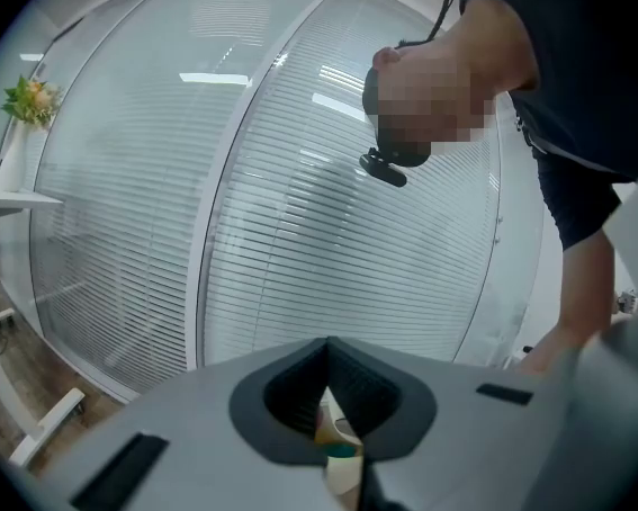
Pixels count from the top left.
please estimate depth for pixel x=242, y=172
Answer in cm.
about 35.5 cm
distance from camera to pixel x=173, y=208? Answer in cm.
about 33.0 cm
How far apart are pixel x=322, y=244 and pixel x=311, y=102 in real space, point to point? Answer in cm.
about 37.0 cm
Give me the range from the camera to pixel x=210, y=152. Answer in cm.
about 32.3 cm
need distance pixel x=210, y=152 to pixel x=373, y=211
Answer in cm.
about 42.7 cm
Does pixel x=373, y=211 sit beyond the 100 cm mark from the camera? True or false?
false
